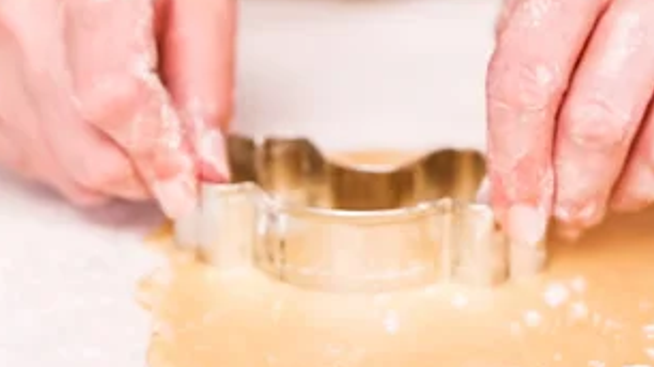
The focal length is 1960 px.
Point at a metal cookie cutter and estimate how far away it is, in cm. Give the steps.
Pixel: (353, 222)
Endpoints: (182, 218), (541, 248)
Size in pixels = sqrt((541 - 182)**2 + (248 - 218)**2) = 360 px
Physical size ~ 10.8 cm
Distance from the camera = focal length * physical size / size in pixels = 1960 * 10.8 / 360 = 58.8 cm
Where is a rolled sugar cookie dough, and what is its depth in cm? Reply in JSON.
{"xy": [514, 353], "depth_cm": 55.1}
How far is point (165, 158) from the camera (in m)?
0.591
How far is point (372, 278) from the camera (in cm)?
58.4
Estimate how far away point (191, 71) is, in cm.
61.1
